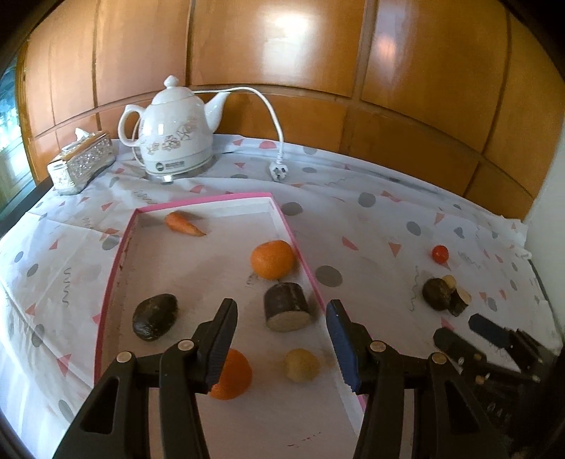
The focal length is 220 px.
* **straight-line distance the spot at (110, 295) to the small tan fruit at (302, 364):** 7.0 inches
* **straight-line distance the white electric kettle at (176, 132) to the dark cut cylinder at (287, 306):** 13.0 inches
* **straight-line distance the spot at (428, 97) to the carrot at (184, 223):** 21.3 inches
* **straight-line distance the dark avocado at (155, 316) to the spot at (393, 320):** 8.7 inches
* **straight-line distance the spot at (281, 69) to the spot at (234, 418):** 21.4 inches
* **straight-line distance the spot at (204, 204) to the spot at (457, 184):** 23.9 inches
